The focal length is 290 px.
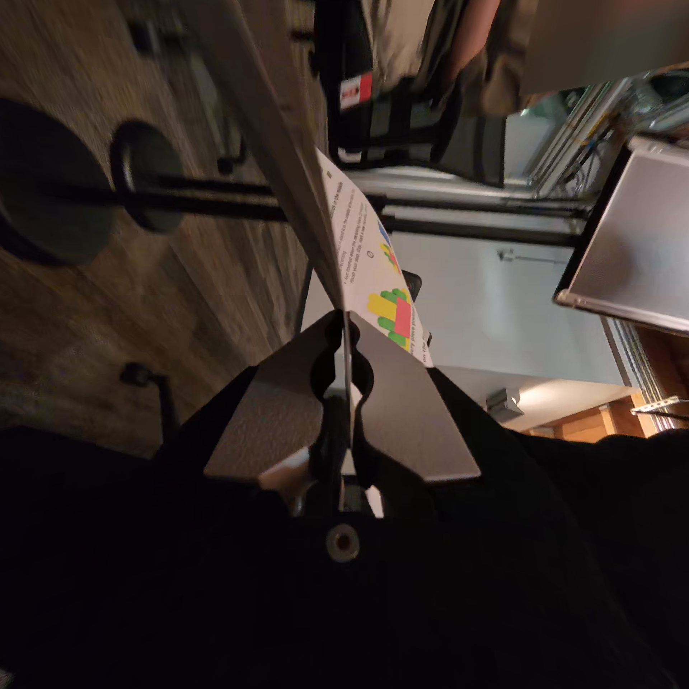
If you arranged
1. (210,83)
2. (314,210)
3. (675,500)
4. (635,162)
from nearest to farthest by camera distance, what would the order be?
(314,210) < (675,500) < (635,162) < (210,83)

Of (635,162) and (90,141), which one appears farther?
(90,141)

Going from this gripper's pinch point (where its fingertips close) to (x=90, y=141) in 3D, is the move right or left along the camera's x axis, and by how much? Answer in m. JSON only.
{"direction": "left", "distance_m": 0.500}

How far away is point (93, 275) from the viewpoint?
1.999 feet

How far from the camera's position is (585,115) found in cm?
271.8

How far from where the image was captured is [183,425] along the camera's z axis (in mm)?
77

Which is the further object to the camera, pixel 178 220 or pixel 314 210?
pixel 178 220

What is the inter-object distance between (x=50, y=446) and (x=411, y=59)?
1090 millimetres

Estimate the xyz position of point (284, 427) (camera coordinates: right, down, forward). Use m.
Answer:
(-0.016, 0.022, 0.076)

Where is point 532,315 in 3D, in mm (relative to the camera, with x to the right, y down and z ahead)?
(1825, -281, 2814)

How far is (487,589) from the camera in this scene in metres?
0.04

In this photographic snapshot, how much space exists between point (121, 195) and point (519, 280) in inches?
133.25

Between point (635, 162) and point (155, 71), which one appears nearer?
point (635, 162)

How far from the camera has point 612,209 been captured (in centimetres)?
44.8

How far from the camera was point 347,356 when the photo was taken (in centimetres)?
11.6

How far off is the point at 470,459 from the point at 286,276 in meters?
2.29

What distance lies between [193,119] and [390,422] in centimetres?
118.1

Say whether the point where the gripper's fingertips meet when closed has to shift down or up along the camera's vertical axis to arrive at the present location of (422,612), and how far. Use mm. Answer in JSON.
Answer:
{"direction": "down", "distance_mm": 54}

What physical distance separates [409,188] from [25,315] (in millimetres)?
3741

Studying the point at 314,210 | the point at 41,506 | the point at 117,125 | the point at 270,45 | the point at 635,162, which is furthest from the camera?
the point at 117,125

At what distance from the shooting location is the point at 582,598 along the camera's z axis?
0.153 feet

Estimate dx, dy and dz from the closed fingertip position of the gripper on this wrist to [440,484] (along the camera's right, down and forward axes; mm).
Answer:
(21, 45, -89)

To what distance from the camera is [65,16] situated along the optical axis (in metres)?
0.50

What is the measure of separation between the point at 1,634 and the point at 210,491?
1.485 ft

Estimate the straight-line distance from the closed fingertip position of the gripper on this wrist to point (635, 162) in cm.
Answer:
55.9

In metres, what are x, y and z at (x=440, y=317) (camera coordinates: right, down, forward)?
(0.917, -0.260, 2.771)

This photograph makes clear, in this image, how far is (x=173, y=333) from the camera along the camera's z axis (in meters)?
0.90
